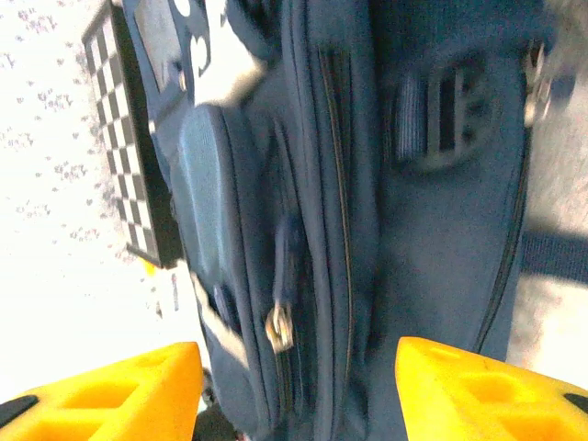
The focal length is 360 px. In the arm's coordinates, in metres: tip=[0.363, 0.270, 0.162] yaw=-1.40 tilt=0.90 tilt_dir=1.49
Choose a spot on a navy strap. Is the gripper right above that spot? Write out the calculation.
Navy strap: pixel (554, 254)
Where the gripper would land: (515, 242)
Offset right in the picture ≈ 0.017 m
Offset up in the picture ≈ -0.003 m
Picture right, in the arm's axes = (cos(yaw), sin(yaw)) = (cos(-1.40), sin(-1.40)) = (0.170, -0.985)
Picture up, in the arm's axes = (-sin(yaw), cos(yaw)) = (0.985, 0.170)
Move = offset right × picture right + offset up × picture up = 0.017 × (0.170, -0.985) + (-0.003) × (0.985, 0.170) = (0.000, -0.017) m
Target = tip + move = (0.363, 0.270) + (0.000, -0.017) = (0.363, 0.253) m
Length of the move = √(0.000² + (-0.017)²) = 0.017 m
Lined up (within 0.02 m)? 0.017 < 0.02, so yes
